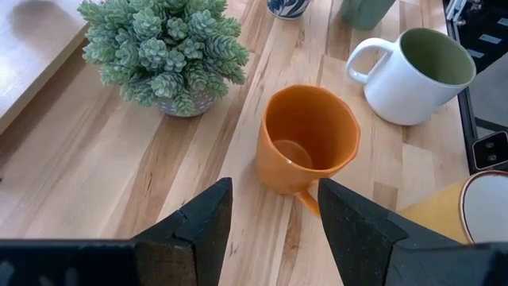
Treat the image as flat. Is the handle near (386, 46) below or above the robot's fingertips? Above.
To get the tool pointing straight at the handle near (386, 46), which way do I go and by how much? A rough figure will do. Right by 148 mm, up by 62 mm.
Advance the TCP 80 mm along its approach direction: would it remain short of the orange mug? Yes.
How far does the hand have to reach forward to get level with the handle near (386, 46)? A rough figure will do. 235 mm.
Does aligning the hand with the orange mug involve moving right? Yes.
